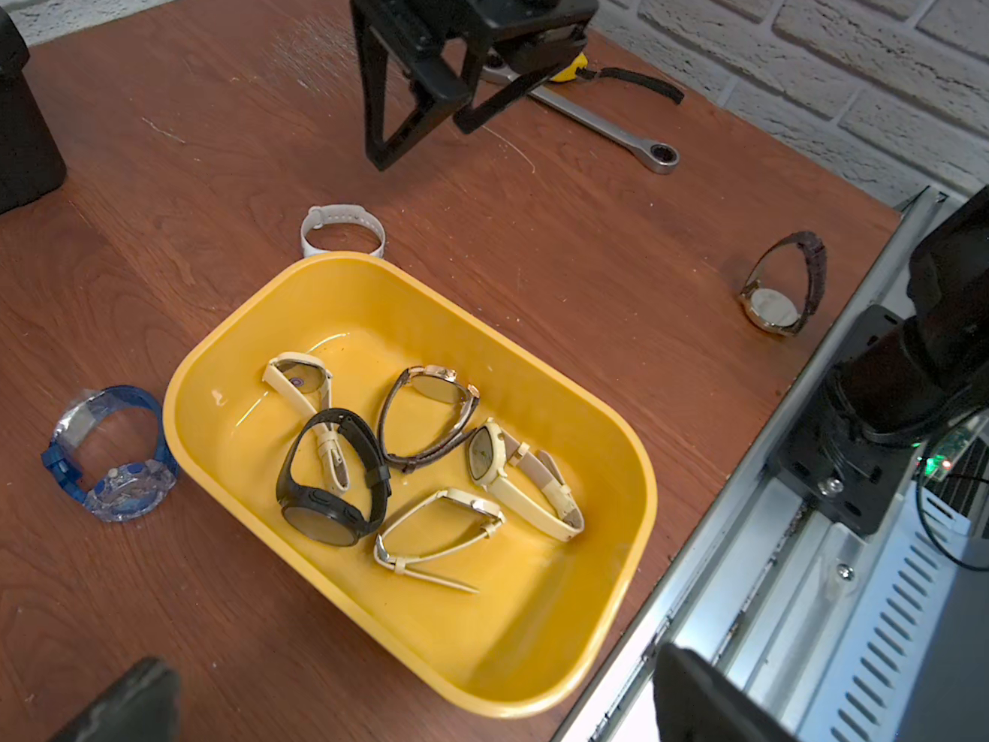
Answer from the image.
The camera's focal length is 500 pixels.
**Judging by the picture, is the brown watch located at [770, 307] right of the gripper or left of it?**
right

**Which way across the photo must the tray located at [499, 648] be dragged so that it reaches the brown watch located at [770, 307]? Answer right or left.**
right

**Taking the tray located at [499, 648] as reference, does the blue watch located at [134, 486] lie to the right or left of it in the picture?**
left

**which direction in depth does the brown watch located at [770, 307] travel to get to the blue watch located at [134, 486]: farther from the camera or closer to it?**
closer

**The brown watch located at [770, 307] stays put; to reach it, must the tray located at [499, 648] move farther from the camera or closer to it?**
farther

